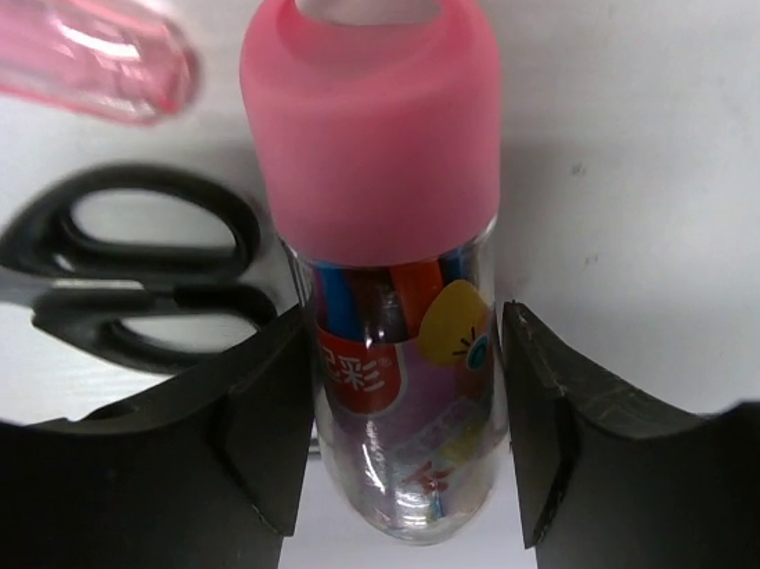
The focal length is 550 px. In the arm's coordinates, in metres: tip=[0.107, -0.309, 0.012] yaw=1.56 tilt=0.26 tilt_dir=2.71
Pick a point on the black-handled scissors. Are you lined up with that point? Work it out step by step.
Black-handled scissors: at (85, 284)
Spot straight below the gripper: (412, 312)
Offset right in the image ≈ -0.082 m
Offset up in the image ≈ 0.016 m
Image right, in the arm's axes = (cos(yaw), sin(yaw)) = (cos(1.56), sin(1.56)) = (0.011, 1.000)
Image up, in the arm's axes = (-sin(yaw), cos(yaw)) = (-1.000, 0.011)
Move = offset right * image right + offset up * image up = -0.082 * (0.011, 1.000) + 0.016 * (-1.000, 0.011) = (-0.017, -0.082) m
New position = tip + move = (0.107, -0.309) + (-0.017, -0.082) = (0.090, -0.391) m
Distance to move = sqrt((-0.017)^2 + (-0.082)^2) = 0.084 m
Lined up (within 0.02 m)? 0.084 >= 0.02, so no
